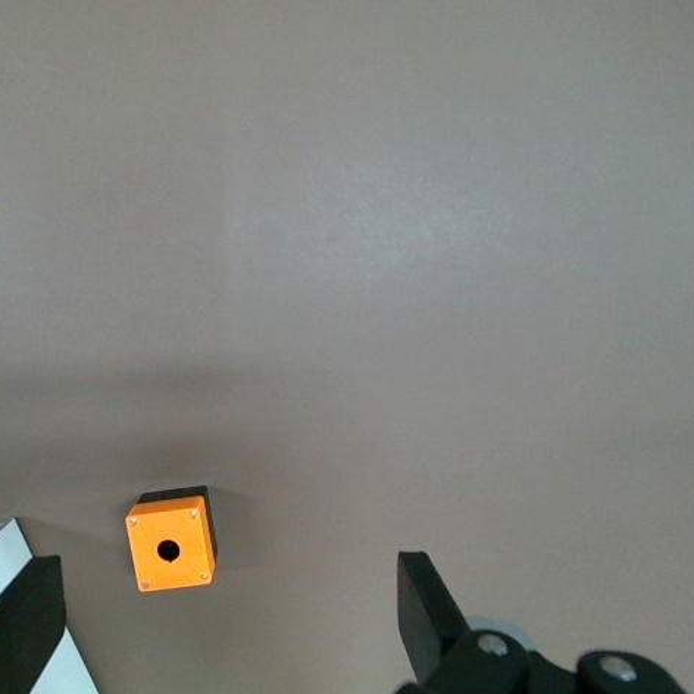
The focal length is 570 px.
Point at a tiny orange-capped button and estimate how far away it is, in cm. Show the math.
Location: (171, 535)
Endpoints: (129, 546), (213, 532)
Size in the image = √((213 − 129)² + (546 − 532)²) = 85 px
Actual size ≈ 8.2 cm
Depth = focal length × actual size / size in the image = 570 × 8.2 / 85 = 55.0 cm
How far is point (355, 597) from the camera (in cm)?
61.3
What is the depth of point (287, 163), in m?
0.560
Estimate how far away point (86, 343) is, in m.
0.588
